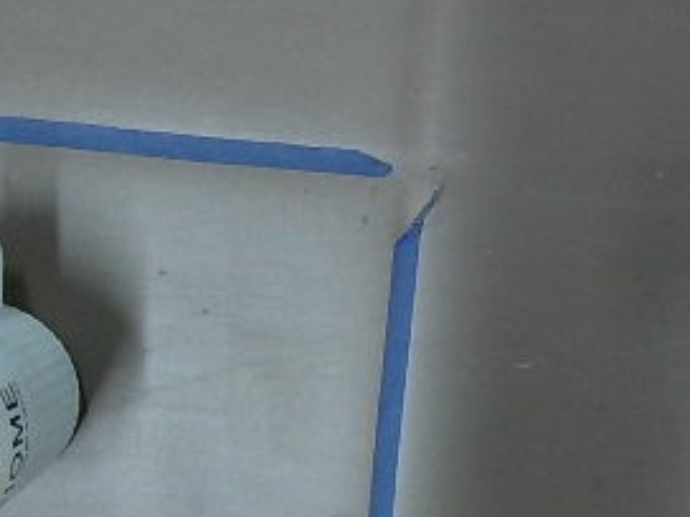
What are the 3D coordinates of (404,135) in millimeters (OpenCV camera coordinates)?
(23, -47, 459)

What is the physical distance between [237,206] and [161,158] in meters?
0.034

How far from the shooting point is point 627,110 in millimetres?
450

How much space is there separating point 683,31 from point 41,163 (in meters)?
0.252

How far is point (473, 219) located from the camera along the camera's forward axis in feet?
1.512

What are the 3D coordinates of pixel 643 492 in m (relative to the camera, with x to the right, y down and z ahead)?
(0.120, 0.095, 0.467)

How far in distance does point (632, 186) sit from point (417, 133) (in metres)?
0.086

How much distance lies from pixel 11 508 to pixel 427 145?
22.7 cm

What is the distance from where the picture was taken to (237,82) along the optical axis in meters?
0.463

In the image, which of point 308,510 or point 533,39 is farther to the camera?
point 308,510

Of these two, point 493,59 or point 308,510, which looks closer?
point 493,59

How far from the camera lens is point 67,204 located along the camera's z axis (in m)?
0.477

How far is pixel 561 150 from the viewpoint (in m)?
0.454

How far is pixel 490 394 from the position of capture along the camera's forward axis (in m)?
0.469

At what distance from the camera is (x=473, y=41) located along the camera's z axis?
45.2 cm

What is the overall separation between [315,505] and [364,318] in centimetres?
8.1

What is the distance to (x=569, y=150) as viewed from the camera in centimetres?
45.4

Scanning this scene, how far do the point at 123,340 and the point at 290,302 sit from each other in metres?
0.069

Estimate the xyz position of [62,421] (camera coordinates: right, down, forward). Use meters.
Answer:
(-0.108, 0.063, 0.463)

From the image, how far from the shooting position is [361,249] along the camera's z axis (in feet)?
1.531
